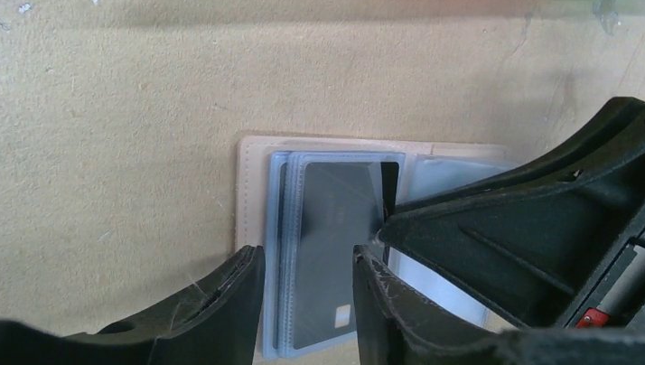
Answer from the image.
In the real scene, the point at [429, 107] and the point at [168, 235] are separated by 14.0 centimeters, point to point.
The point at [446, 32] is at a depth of 19.9 centimeters.
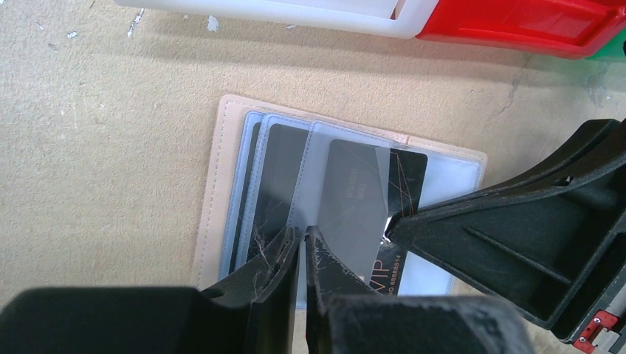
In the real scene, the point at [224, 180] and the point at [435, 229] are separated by 10.8 centimeters, point to point.
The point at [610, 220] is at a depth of 13.5 centimeters.
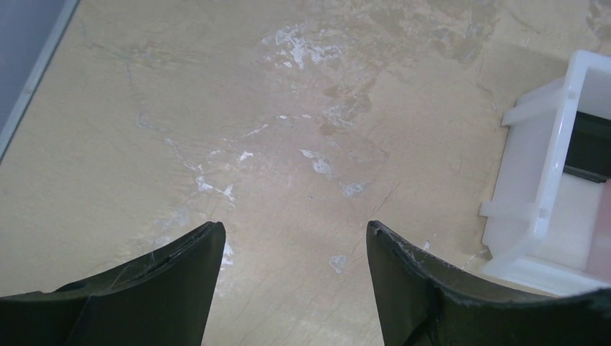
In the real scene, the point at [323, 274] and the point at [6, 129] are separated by 34.0 centimeters, point to point.
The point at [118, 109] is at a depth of 30.1 centimeters.
